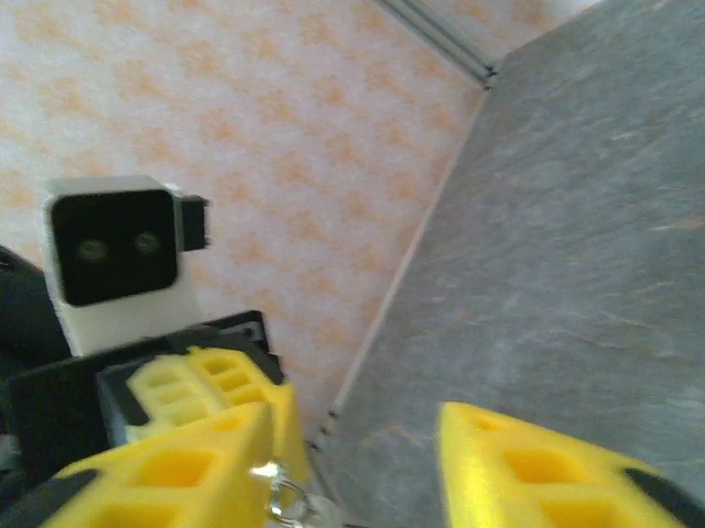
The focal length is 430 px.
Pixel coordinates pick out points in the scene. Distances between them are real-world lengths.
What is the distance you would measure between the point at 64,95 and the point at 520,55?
65.3 cm

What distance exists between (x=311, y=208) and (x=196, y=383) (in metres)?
0.581

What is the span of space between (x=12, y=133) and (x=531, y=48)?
28.60 inches

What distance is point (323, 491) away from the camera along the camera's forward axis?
1.913 feet

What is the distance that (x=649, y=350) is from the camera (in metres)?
0.301

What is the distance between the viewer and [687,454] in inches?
10.08

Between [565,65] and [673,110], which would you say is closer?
[673,110]

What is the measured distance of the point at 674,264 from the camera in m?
0.313

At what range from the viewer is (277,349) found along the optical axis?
707 mm

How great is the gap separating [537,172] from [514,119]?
0.129 meters

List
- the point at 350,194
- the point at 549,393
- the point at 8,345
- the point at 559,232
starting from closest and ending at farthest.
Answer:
1. the point at 8,345
2. the point at 549,393
3. the point at 559,232
4. the point at 350,194

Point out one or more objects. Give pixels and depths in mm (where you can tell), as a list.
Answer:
- small metal ring [289, 497]
- patterned wall [275, 132]: 673 mm

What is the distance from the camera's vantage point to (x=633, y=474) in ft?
0.204

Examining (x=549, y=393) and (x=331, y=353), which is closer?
(x=549, y=393)

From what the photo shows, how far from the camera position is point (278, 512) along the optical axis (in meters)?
0.111

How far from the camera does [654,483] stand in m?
0.060

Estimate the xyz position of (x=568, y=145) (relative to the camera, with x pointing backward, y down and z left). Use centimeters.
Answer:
(-46.9, -12.6, -23.2)

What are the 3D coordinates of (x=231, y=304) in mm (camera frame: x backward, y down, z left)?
(-674, 69, 196)
